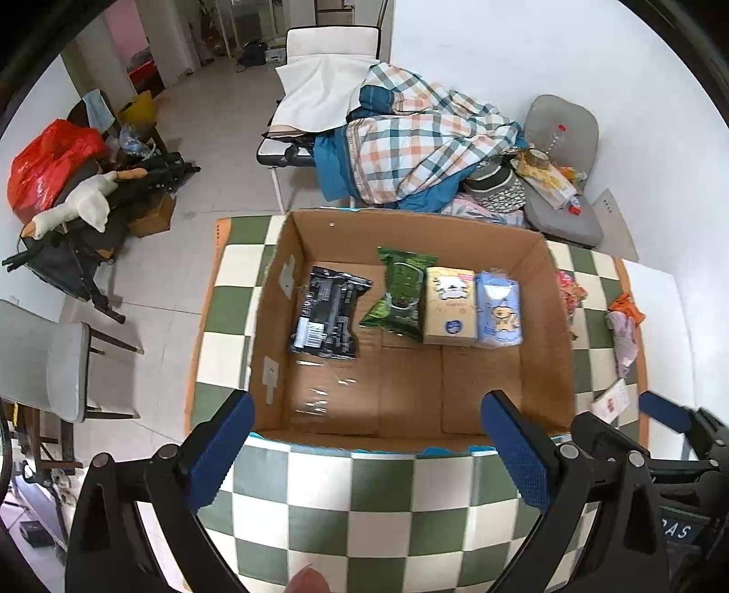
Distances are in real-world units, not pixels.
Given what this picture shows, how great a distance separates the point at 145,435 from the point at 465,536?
1.36m

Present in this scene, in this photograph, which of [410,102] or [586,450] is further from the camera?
[410,102]

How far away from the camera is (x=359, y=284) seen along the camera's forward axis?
37.2 cm

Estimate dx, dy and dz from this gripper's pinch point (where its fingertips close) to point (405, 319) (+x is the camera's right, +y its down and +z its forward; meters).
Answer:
(0.046, -0.024, 0.204)

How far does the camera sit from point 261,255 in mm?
409

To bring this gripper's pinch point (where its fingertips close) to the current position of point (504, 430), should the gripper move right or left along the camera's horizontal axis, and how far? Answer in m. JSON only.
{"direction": "right", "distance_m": 0.050}

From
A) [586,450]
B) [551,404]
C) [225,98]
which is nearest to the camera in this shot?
[586,450]

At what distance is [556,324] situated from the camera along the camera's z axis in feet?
0.92

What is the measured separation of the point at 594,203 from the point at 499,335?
44.32 inches

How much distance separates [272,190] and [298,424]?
1.38m

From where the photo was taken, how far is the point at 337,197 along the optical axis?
1.01 meters

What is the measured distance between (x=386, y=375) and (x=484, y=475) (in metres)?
0.20

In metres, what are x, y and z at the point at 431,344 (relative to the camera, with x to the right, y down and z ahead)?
(0.083, 0.043, 0.354)

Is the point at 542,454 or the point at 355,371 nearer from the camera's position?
the point at 542,454

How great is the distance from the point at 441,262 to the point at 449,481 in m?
0.30

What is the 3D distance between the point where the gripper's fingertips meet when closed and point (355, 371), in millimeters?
218

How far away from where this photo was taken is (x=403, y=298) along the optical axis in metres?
0.33

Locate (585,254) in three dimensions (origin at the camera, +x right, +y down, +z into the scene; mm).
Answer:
(449, -116, 438)

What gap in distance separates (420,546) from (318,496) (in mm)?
155

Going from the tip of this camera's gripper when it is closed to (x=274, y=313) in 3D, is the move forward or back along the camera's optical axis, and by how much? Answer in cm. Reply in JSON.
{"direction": "forward", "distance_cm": 16.8}

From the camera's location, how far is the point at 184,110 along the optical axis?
71.88 inches

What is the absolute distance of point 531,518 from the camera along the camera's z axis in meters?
0.27

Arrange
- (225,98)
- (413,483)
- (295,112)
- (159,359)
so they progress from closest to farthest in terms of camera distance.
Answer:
(413,483)
(295,112)
(159,359)
(225,98)

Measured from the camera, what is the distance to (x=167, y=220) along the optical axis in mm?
1267

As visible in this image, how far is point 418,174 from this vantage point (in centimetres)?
81.2

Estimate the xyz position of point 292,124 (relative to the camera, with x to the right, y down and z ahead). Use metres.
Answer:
(-0.281, -0.700, 0.859)

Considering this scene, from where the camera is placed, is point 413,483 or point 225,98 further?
point 225,98
